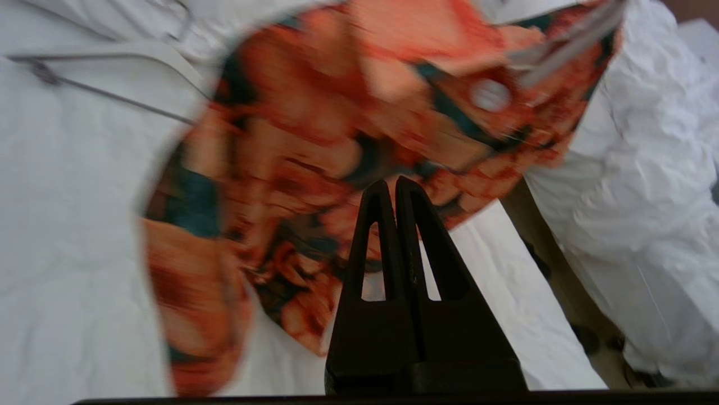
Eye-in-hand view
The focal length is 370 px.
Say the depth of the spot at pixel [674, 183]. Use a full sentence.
The distance between the lens and the spot at pixel [674, 183] is 38.5 inches.
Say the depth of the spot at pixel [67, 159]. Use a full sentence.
The distance between the lens and the spot at pixel [67, 159] is 23.9 inches.
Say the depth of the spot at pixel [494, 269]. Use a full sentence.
The distance between the lens and the spot at pixel [494, 269] is 28.7 inches.
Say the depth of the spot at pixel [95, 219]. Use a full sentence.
The distance between the lens and the spot at pixel [95, 219] is 22.5 inches.
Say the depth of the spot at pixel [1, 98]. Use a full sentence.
The distance between the lens and the spot at pixel [1, 98] is 24.5 inches.
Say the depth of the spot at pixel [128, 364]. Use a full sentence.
The distance between the lens and the spot at pixel [128, 364] is 19.0 inches.
